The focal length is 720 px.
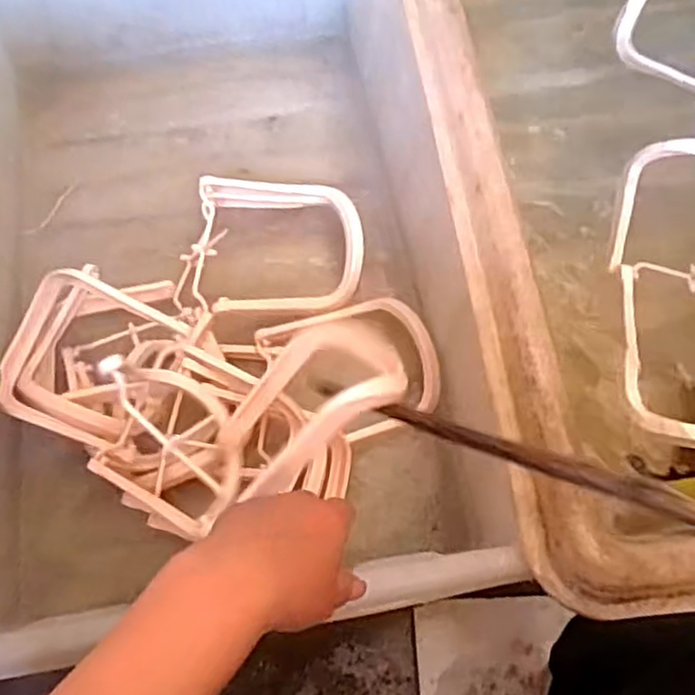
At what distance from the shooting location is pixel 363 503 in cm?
80.8

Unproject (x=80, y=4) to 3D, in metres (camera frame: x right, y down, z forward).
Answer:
(-0.346, -0.444, 0.910)

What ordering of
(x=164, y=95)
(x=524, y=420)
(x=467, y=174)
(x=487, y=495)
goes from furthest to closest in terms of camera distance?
(x=164, y=95)
(x=487, y=495)
(x=467, y=174)
(x=524, y=420)

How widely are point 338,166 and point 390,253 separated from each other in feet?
0.465

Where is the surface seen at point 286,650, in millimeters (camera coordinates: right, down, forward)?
(-65, 319, 762)

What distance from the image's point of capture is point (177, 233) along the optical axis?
0.978 metres

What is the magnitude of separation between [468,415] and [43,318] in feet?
1.585

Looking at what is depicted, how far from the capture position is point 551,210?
75.1 centimetres

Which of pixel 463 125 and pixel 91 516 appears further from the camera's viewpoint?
pixel 91 516

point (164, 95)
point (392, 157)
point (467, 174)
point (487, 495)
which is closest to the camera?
point (467, 174)

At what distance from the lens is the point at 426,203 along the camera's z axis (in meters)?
0.872

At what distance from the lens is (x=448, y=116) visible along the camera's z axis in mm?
713

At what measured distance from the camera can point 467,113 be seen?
2.293 feet

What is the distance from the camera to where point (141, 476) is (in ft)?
2.574

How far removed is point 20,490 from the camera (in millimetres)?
771

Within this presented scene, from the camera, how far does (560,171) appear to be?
90.7 centimetres

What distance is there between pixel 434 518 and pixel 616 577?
29.2cm

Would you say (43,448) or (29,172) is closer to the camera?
(43,448)

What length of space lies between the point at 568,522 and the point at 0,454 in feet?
1.860

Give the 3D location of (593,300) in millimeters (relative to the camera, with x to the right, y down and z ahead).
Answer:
(244, -47, 730)

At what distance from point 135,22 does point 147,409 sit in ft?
1.766

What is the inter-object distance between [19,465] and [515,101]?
0.690 metres

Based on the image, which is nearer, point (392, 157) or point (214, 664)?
point (214, 664)
